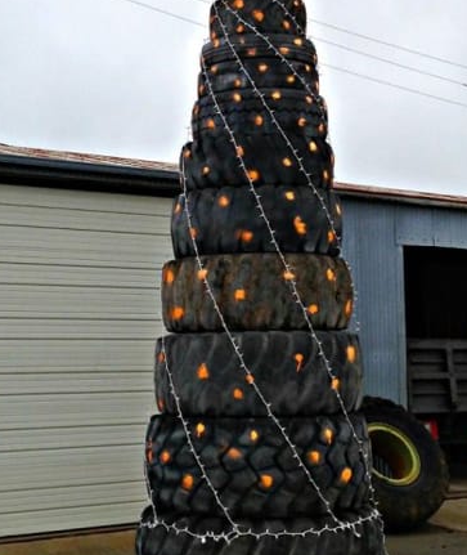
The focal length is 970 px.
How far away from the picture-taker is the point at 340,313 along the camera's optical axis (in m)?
7.49

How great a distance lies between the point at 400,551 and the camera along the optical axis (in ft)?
31.2

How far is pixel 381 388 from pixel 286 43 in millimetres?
5972

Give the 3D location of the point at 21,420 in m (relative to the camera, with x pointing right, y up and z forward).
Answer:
(-2.17, -1.46, 9.97)

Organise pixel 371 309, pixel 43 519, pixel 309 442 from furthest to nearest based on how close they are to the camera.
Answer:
pixel 371 309, pixel 43 519, pixel 309 442

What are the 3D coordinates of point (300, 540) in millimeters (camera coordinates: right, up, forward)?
(463, -1819, 6834)

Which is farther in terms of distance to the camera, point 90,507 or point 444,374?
point 444,374

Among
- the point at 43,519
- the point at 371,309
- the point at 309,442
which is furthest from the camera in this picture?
the point at 371,309

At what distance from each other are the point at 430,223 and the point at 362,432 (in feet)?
20.2

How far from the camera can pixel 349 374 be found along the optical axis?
7360 mm

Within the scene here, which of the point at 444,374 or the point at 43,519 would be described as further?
the point at 444,374

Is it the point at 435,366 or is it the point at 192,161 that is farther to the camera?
the point at 435,366

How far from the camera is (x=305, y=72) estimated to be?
7794 millimetres

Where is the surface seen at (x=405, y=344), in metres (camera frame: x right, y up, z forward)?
(2.30, -0.89, 13.07)

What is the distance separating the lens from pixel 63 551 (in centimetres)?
931

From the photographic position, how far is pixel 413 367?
1401 cm

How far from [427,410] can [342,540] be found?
291 inches

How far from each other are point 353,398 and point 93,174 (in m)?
4.37

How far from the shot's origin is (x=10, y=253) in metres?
10.0

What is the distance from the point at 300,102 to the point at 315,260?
4.22ft

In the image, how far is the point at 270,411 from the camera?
22.9 ft

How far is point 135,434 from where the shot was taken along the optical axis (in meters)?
10.7

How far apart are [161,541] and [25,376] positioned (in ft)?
11.3
